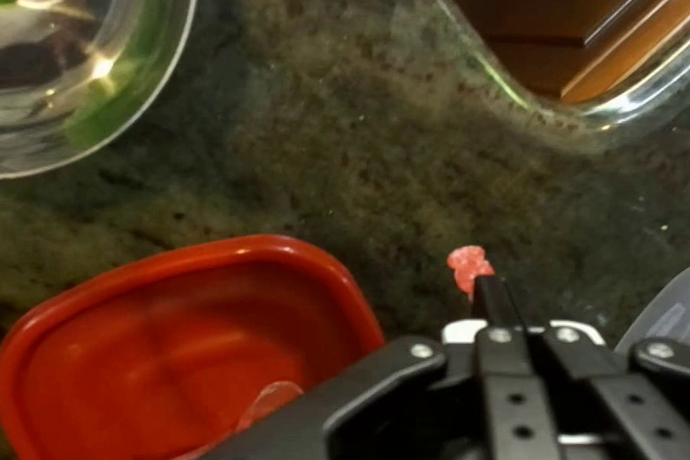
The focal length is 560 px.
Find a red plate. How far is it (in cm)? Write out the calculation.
Pixel: (269, 254)
Endpoints: (14, 451), (324, 251)
Size in pixels = √((324 - 14)² + (451 - 251)²) = 369 px
Real size ≈ 14.9 cm
Distance from the camera = focal length × real size / size in pixels = 560 × 14.9 / 369 = 22.6 cm
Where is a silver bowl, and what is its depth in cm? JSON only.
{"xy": [162, 78], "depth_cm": 14.9}
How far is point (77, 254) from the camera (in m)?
0.220
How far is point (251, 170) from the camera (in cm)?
22.1
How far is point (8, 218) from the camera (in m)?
0.211
